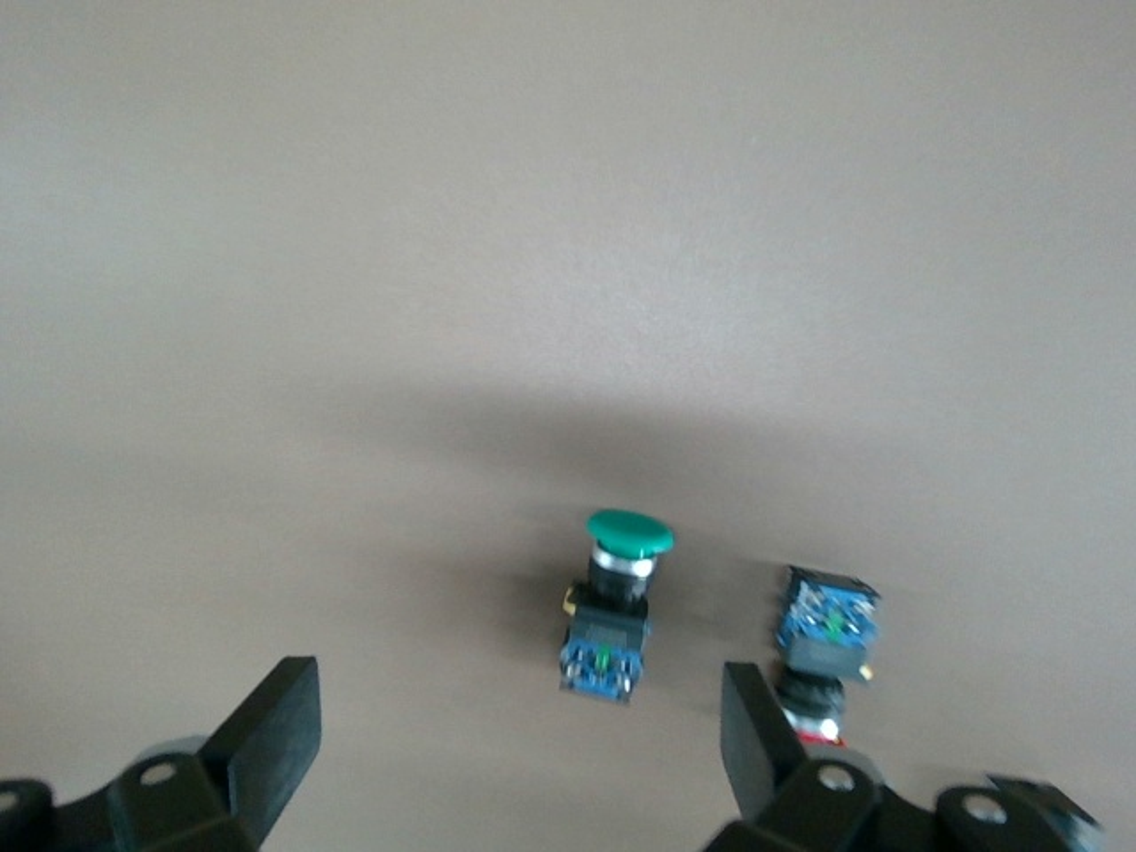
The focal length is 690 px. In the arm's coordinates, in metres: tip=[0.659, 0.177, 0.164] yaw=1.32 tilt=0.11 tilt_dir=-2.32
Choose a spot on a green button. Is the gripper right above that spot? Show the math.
Green button: at (625, 533)
Spot straight below the gripper: (580, 533)
Gap right in the picture ~ 0.021 m
Gap up in the picture ~ 0.005 m
Picture right, in the arm's axes = (cos(yaw), sin(yaw)) = (cos(1.32), sin(1.32)) = (0.248, 0.969)
Picture up, in the arm's axes = (-sin(yaw), cos(yaw)) = (-0.969, 0.248)
Move = gap right * picture right + gap up * picture up = 0.021 * (0.248, 0.969) + 0.005 * (-0.969, 0.248) = (0.000, 0.022) m
New position = tip + move = (0.659, 0.177) + (0.000, 0.022) = (0.659, 0.199) m
Distance to move = sqrt(0.000**2 + 0.022**2) = 0.022 m
Lined up (within 0.02 m)? 0.022 >= 0.02, so no
